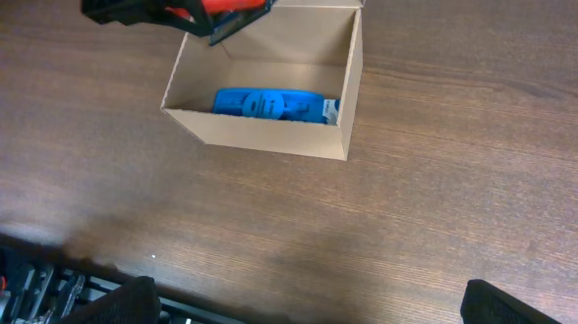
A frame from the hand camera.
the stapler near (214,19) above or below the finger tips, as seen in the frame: above
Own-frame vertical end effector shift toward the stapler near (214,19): up
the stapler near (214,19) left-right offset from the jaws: left: 9.0 centimetres
